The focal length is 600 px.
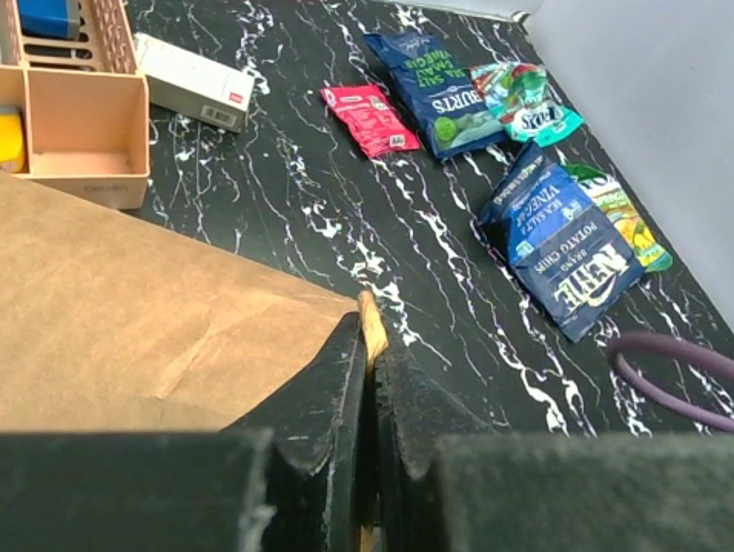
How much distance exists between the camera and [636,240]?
2.485 ft

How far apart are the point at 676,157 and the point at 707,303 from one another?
21.9 centimetres

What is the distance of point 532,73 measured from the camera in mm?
788

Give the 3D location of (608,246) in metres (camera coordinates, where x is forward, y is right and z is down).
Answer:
(0.687, 0.280, -0.034)

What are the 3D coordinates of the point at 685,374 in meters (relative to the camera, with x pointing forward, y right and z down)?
(0.696, 0.372, 0.115)

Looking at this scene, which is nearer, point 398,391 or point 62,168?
point 398,391

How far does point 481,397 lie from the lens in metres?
0.55

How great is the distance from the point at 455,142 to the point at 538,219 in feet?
0.45

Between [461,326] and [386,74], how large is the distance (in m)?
0.36

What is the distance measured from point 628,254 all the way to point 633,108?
1.093ft

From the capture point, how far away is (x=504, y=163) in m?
0.77

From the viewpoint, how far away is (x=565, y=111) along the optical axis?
802 millimetres

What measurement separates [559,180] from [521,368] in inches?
9.45

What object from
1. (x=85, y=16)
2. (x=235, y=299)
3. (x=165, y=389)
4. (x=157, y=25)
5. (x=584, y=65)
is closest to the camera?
(x=165, y=389)

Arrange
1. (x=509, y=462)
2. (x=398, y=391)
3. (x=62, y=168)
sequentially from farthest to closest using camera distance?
1. (x=62, y=168)
2. (x=398, y=391)
3. (x=509, y=462)

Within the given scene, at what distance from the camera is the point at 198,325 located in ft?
0.78

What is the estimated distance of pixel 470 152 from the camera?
74.8 centimetres

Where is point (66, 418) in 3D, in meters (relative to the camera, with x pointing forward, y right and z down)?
(0.202, -0.099, 0.047)

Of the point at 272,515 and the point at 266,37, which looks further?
the point at 266,37

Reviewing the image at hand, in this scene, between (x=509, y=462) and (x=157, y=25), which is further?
(x=157, y=25)

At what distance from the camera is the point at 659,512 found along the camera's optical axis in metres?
0.03

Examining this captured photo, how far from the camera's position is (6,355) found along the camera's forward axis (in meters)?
0.22

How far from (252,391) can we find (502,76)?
71.2 centimetres
